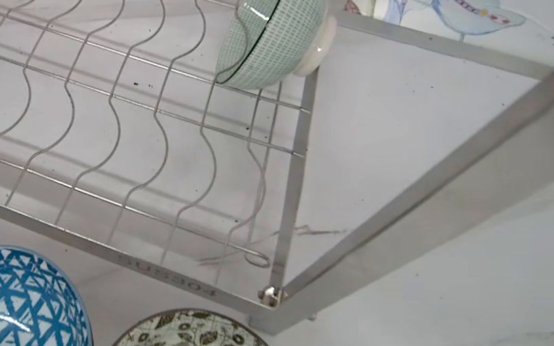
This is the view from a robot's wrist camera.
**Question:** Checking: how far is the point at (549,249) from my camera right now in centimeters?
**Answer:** 45.0 cm

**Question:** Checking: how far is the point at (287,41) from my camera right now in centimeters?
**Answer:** 32.0 cm

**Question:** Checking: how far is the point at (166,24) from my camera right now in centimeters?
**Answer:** 43.0 cm

